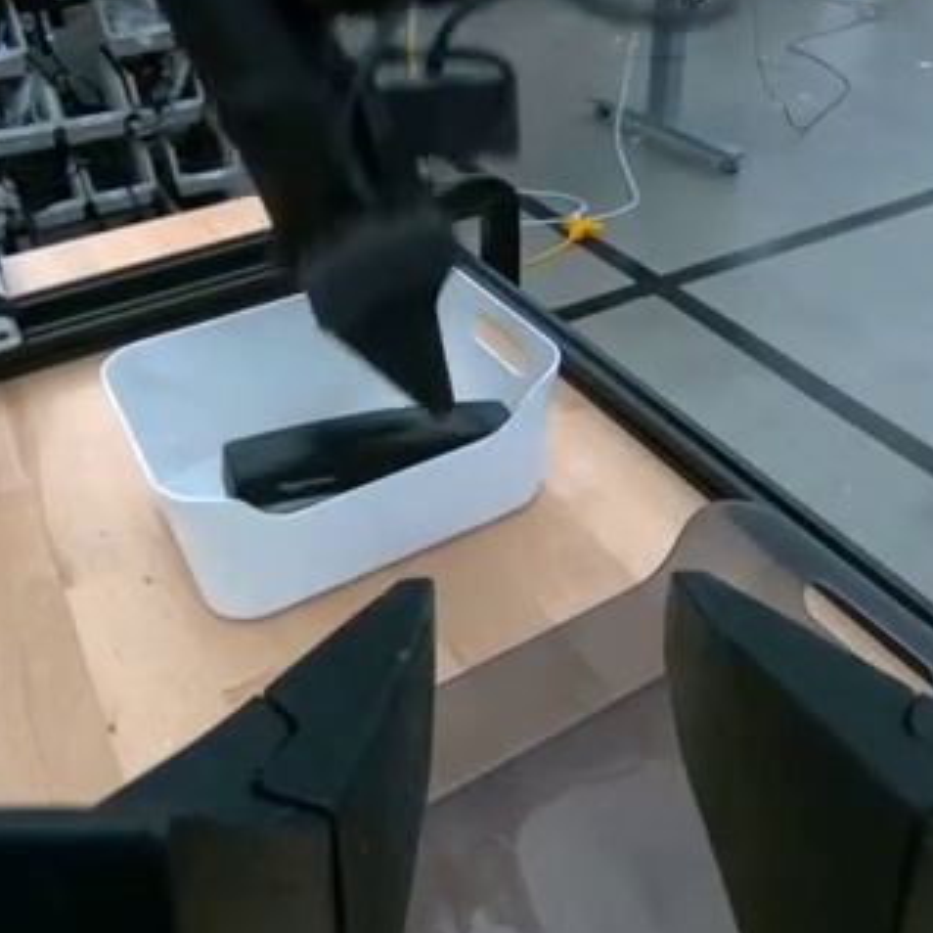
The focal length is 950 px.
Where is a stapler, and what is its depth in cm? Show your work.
Pixel: (350, 450)
Endpoints: (224, 483), (502, 423)
Size in the image = sqrt((502 - 224)**2 + (483 - 423)**2) = 284 px
Physical size ~ 13.5 cm
Distance from the camera = focal length * physical size / size in the image = 950 * 13.5 / 284 = 45.2 cm
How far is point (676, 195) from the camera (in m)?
2.86
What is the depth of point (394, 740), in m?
0.08
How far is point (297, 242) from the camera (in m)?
0.37
